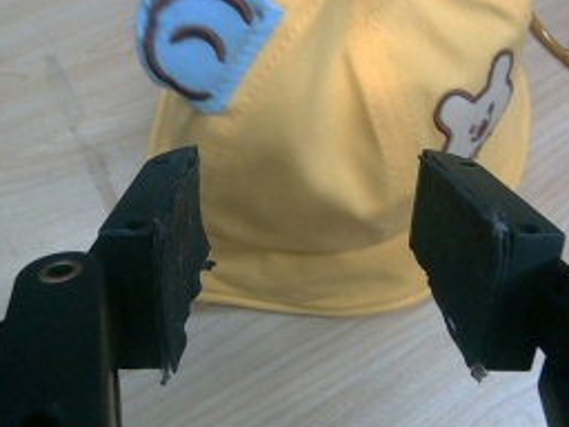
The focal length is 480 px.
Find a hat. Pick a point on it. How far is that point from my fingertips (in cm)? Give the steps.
Where the fingertips would meet: pixel (305, 203), depth ≈ 11.4 cm
Hat: pixel (372, 127), depth ≈ 16.1 cm
Forward = object depth - fingertip depth = 16.1 - 11.4 = 4.7 cm
Right of the fingertips ≈ 2.6 cm
Down from the fingertips ≈ -2.2 cm
Distance = √(forward² + right² + down²) = √(4.7² + 2.6² + (-2.2)²) = 5.8 cm
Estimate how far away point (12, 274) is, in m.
0.23
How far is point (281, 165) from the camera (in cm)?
16.0
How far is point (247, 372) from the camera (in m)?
0.21
